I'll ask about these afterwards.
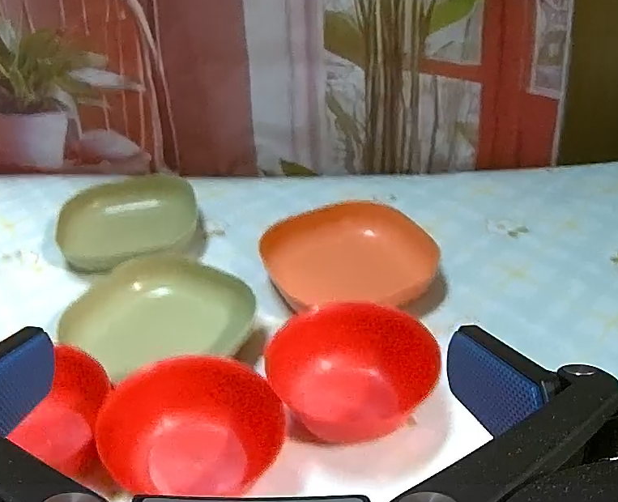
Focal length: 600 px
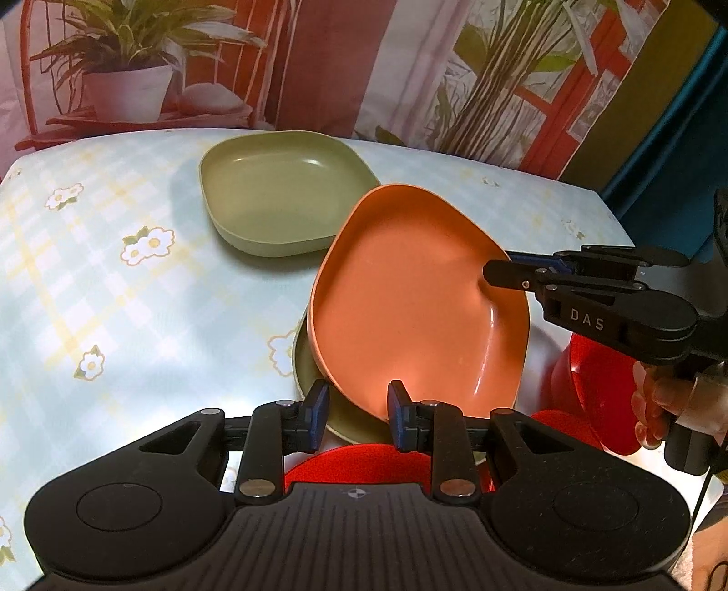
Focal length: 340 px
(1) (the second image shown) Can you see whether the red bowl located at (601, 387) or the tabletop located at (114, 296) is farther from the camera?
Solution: the red bowl
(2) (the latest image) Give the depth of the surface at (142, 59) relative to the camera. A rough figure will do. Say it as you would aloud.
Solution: twenty-seven centimetres
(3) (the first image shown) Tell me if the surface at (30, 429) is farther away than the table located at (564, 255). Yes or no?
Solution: no
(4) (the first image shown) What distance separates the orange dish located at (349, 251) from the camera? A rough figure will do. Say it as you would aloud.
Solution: fifty-seven centimetres
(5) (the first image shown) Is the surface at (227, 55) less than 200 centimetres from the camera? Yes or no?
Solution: yes
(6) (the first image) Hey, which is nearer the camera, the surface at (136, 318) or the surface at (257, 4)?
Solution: the surface at (136, 318)
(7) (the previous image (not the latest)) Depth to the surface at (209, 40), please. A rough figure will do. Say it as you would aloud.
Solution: sixty-nine centimetres
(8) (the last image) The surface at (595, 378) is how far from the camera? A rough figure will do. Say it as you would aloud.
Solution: twenty-five centimetres
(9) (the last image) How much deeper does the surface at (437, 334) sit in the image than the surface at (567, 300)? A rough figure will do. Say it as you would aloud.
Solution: five centimetres
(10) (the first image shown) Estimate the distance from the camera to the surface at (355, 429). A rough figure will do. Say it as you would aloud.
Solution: thirty-eight centimetres
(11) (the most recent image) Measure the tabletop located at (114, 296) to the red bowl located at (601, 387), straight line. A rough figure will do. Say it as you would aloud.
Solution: forty-one centimetres
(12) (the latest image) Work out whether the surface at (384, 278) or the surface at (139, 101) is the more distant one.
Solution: the surface at (139, 101)
